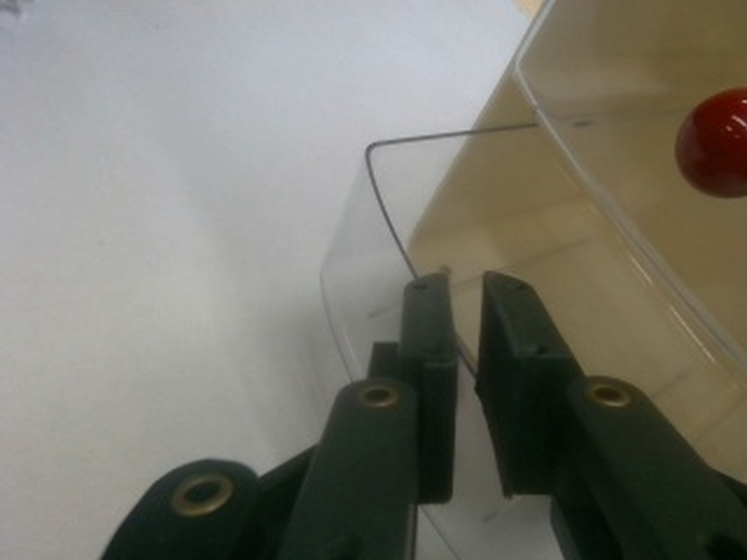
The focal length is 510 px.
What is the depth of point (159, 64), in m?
0.237
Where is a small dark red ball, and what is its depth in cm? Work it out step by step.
Pixel: (738, 134)
Endpoints: (736, 89), (736, 197)
Size in pixels = 197 - 89 = 108 px
True size ~ 1.7 cm
Distance = focal length * true size / size in pixels = 510 * 1.7 / 108 = 8.0 cm
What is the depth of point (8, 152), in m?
0.184
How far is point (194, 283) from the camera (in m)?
0.184
